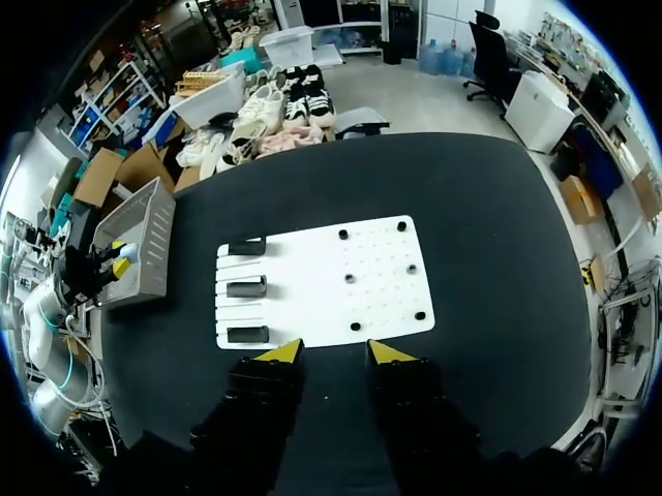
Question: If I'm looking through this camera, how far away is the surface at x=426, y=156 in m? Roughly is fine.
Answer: The camera is 0.34 m from the surface at x=426, y=156.

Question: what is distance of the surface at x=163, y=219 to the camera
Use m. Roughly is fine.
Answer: 0.34 m from the camera.

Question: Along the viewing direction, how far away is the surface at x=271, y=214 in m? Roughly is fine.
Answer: About 0.33 m.

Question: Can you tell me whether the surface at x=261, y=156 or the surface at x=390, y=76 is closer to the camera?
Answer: I'd say the surface at x=261, y=156.

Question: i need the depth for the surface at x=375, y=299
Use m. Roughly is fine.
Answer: About 0.27 m from the camera.

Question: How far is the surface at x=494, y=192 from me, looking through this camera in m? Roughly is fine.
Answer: Estimated at 0.30 m.

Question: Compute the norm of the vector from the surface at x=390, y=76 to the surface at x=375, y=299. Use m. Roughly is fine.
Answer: I get 2.56 m.

